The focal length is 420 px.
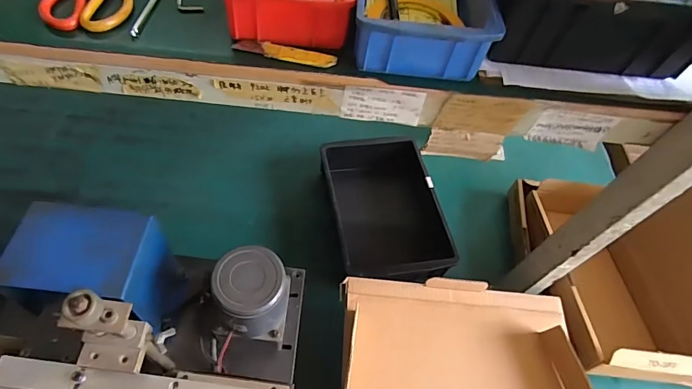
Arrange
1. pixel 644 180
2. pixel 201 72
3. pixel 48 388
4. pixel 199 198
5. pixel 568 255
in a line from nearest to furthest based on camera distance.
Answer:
1. pixel 48 388
2. pixel 201 72
3. pixel 644 180
4. pixel 568 255
5. pixel 199 198

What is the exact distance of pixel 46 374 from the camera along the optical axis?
0.34 m

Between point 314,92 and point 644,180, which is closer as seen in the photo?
point 314,92

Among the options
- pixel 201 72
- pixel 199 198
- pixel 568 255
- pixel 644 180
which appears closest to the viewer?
pixel 201 72

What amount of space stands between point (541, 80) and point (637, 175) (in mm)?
174

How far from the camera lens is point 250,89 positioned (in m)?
0.43

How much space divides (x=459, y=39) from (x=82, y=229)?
42.3 centimetres

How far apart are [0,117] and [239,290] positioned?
0.94 metres

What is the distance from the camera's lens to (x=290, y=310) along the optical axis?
1.739ft

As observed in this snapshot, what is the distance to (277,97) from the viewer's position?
1.448ft

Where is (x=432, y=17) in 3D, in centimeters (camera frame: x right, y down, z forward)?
(9.4, -19.5, 46.6)

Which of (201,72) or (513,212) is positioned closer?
(201,72)

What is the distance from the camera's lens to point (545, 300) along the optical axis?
65.9cm

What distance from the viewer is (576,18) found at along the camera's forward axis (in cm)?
38.8

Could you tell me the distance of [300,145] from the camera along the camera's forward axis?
2.915 ft

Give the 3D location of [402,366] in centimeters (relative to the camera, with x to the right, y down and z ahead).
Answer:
(7.6, 23.7, 58.4)

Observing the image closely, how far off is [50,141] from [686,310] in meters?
1.24

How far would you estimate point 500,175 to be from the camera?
0.97 m

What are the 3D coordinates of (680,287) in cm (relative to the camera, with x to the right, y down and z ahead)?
(52.5, 14.7, 70.7)

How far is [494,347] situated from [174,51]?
1.860ft

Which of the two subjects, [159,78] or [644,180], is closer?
[159,78]

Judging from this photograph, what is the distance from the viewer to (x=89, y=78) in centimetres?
42.7

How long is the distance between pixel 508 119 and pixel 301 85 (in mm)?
220
